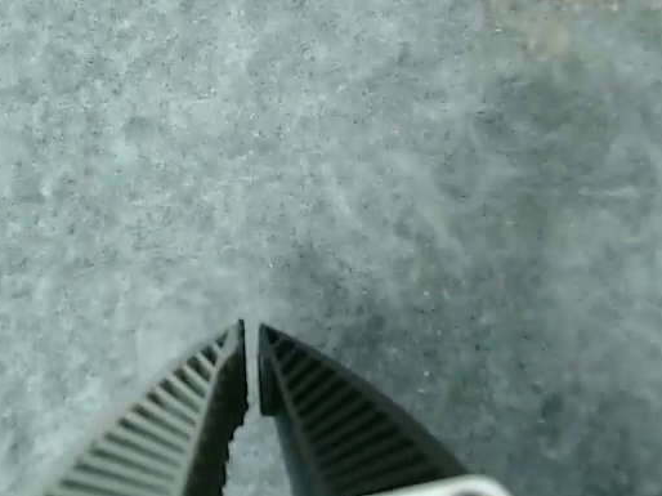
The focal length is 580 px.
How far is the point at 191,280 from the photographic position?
156 millimetres

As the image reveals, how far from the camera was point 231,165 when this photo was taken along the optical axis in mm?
163

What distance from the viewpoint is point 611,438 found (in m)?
0.136

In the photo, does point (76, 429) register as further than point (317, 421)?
Yes

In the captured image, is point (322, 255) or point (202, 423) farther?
point (322, 255)

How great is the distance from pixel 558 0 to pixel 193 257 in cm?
12.4

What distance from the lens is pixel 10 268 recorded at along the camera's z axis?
16.2 centimetres

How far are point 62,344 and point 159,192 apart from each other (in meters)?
0.049

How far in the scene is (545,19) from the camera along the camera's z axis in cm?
16.4

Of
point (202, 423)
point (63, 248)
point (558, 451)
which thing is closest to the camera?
point (202, 423)

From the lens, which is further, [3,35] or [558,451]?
[3,35]

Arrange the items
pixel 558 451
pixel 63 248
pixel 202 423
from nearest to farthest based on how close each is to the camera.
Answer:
pixel 202 423, pixel 558 451, pixel 63 248

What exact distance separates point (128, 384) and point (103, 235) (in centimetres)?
4.2

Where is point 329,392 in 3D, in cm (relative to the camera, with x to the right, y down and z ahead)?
(0.0, 2.6, 10.6)

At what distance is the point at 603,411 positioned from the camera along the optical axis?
0.452 feet

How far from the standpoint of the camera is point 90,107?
0.565 feet

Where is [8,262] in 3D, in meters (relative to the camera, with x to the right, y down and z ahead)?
(-0.092, 0.004, 0.163)

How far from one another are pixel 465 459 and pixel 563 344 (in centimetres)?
3.6

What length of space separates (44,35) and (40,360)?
10.2 centimetres

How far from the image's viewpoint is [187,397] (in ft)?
0.323

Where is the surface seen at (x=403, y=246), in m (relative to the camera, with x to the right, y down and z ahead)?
(0.019, 0.000, 0.152)

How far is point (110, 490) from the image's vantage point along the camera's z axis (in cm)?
7.9

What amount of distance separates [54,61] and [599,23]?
16.1 centimetres
